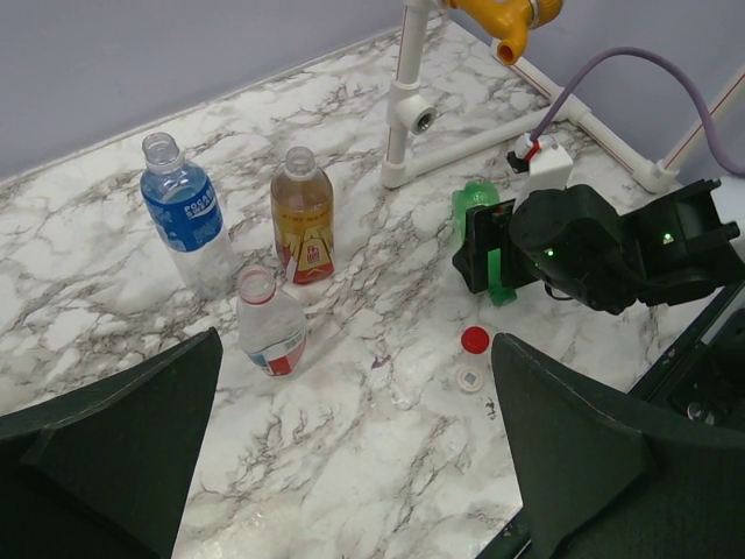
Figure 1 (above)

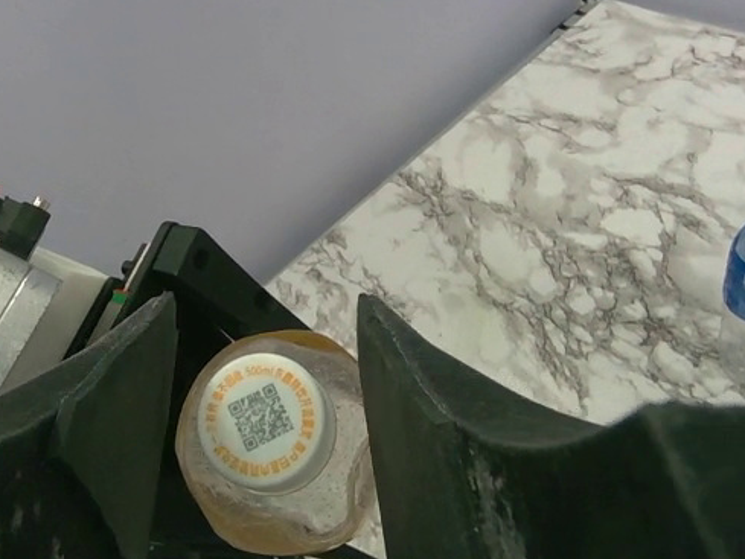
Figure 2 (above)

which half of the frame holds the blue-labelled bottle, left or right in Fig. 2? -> Right.
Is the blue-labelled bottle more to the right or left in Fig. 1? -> Left.
